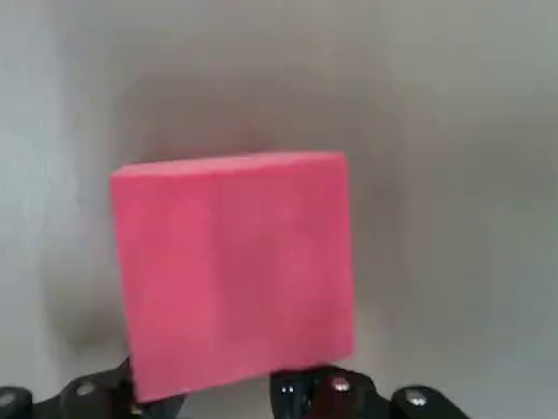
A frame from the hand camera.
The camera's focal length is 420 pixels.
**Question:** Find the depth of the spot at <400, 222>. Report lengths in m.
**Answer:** 0.185 m

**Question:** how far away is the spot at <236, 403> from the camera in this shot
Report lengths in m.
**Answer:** 0.167 m

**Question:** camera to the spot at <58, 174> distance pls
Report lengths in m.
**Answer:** 0.143 m

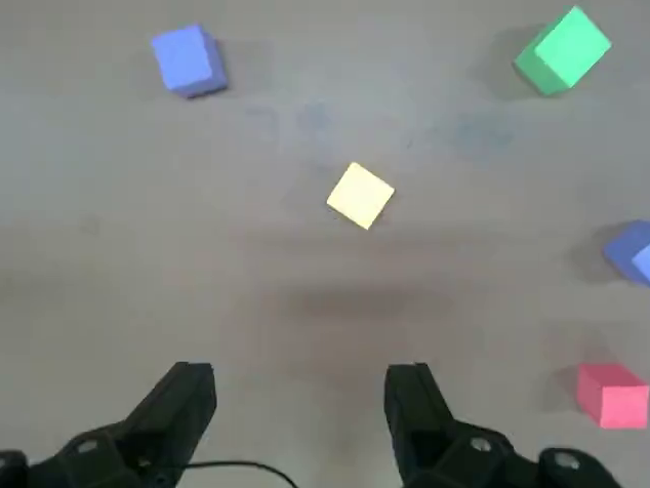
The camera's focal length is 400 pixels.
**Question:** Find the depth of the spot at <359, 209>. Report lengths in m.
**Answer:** 0.489 m

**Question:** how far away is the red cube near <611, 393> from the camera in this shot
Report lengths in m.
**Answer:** 0.513 m

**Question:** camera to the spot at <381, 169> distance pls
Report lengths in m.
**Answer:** 0.533 m

